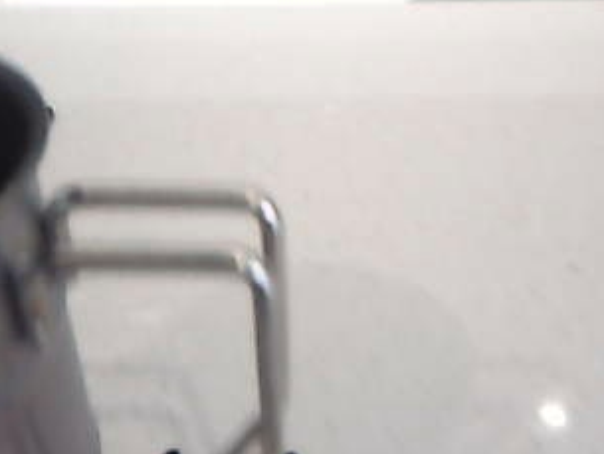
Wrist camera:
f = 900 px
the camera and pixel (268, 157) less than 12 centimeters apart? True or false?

false

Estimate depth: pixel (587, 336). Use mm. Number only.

232

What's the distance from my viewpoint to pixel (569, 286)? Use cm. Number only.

24.8

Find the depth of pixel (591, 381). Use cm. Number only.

22.0

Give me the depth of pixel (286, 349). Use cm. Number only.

23.3

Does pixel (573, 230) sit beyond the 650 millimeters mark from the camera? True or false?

false

